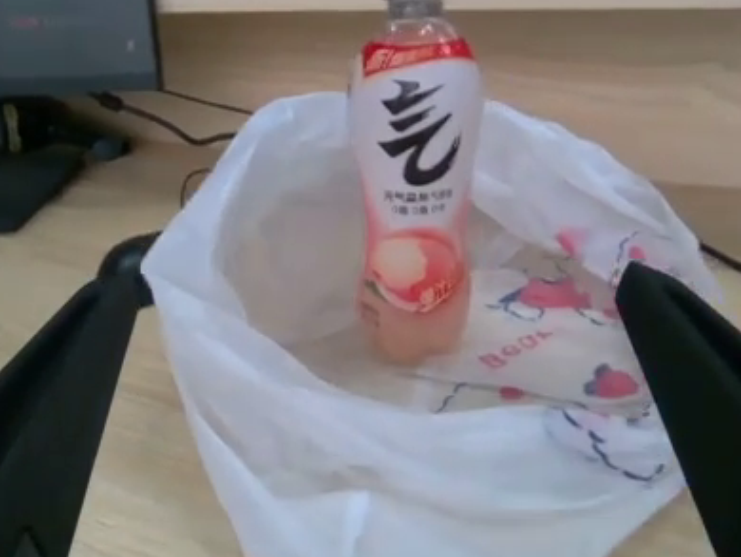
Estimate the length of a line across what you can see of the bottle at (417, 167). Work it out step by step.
Real span ≈ 5.6 cm
Opposite edges: (360, 167), (472, 167)
Span in pixels = 472 - 360 = 112 px
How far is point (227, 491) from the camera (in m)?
0.25
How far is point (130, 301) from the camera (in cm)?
11.8
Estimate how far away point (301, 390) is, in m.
0.27
